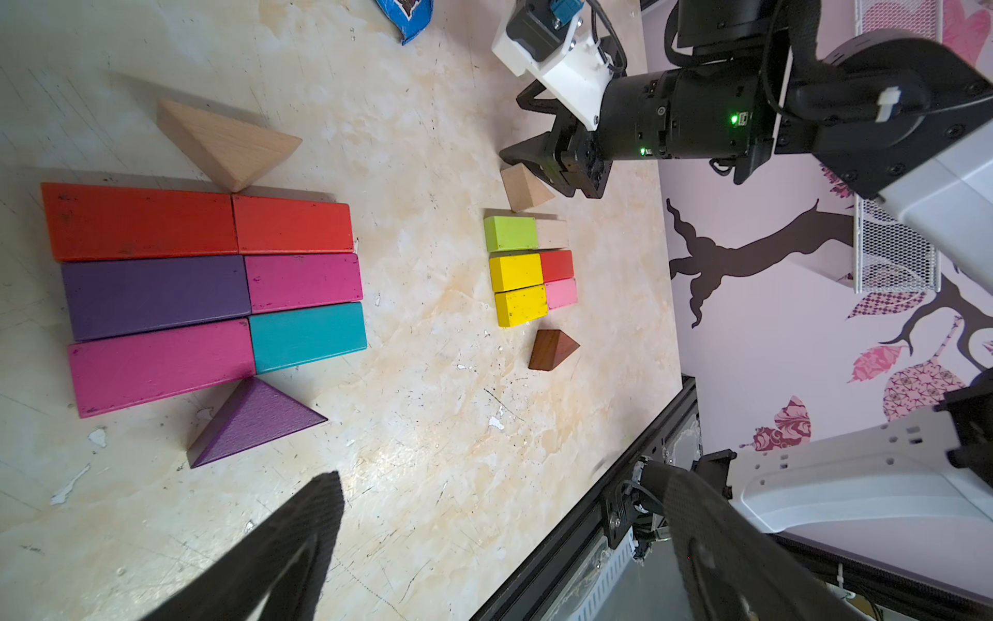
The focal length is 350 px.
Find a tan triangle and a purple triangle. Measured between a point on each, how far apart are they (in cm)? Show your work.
Tan triangle: at (225, 143), depth ≈ 16.3 cm
Purple triangle: at (252, 422), depth ≈ 16.5 cm
Difference across the image ≈ 12.4 cm
Depth difference = 16.5 - 16.3 = 0.2 cm
Straight-line distance = sqrt(difference across the image^2 + depth difference^2) = sqrt(12.4^2 + 0.2^2) = 12.4 cm
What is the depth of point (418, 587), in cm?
25.5
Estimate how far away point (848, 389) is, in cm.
58.6
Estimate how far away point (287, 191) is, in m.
0.21
